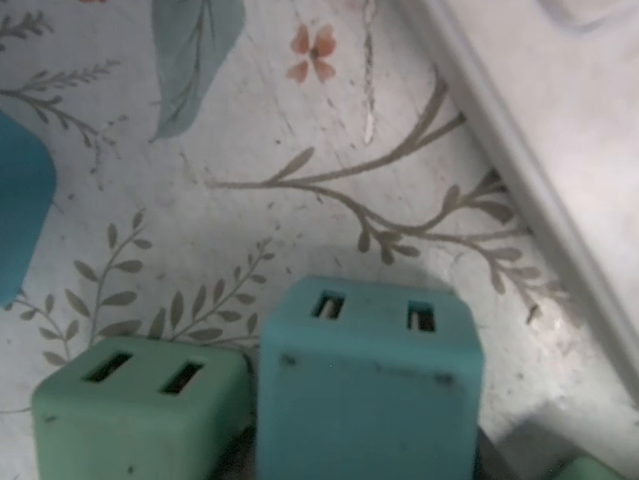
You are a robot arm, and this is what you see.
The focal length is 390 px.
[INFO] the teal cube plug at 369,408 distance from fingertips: 34 millimeters
